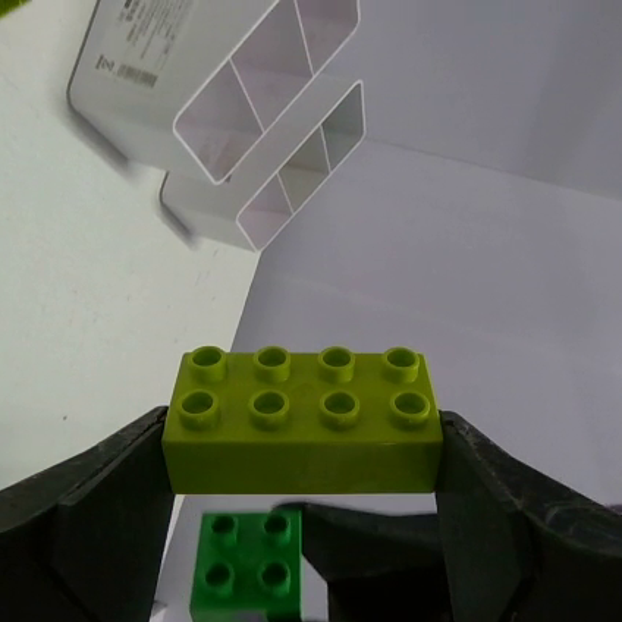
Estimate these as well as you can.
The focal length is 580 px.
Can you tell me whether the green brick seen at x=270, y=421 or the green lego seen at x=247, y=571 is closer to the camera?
green brick
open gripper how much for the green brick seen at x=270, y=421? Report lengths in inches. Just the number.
1.4
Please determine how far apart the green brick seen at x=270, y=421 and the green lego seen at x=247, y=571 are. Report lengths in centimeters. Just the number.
6.3
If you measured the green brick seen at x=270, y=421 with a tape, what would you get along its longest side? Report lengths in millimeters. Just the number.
62
